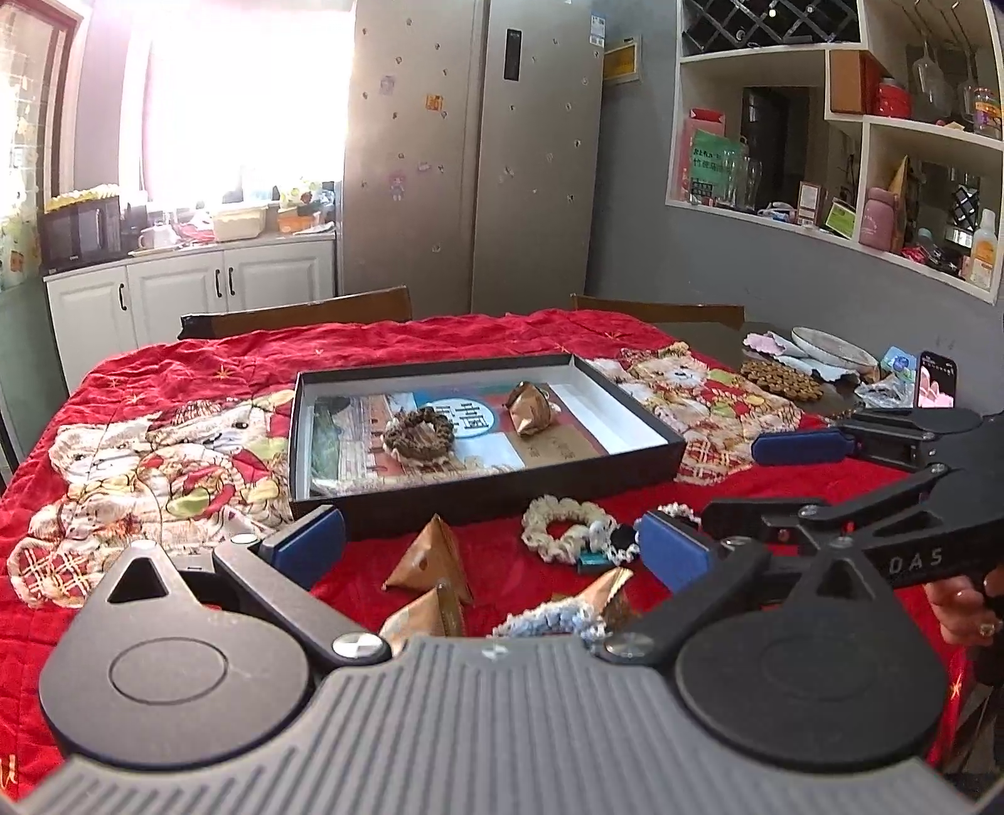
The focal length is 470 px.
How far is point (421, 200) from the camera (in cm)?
140.1
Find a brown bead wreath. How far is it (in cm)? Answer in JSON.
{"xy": [420, 434], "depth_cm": 40.6}
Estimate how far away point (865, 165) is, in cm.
69.1
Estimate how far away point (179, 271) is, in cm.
147.1
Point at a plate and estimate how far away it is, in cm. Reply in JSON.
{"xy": [807, 340], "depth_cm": 81.4}
